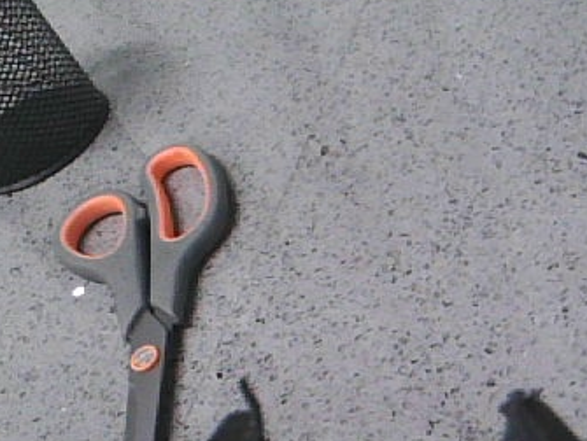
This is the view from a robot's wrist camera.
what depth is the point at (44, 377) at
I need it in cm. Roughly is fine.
35
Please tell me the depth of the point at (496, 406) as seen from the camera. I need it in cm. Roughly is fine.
25
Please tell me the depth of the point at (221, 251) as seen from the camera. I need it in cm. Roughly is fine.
36
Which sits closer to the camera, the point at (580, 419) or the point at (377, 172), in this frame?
point at (580, 419)
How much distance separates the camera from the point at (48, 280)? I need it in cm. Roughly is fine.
39
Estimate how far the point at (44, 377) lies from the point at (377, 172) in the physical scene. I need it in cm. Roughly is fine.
15
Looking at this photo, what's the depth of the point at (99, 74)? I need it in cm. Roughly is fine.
51
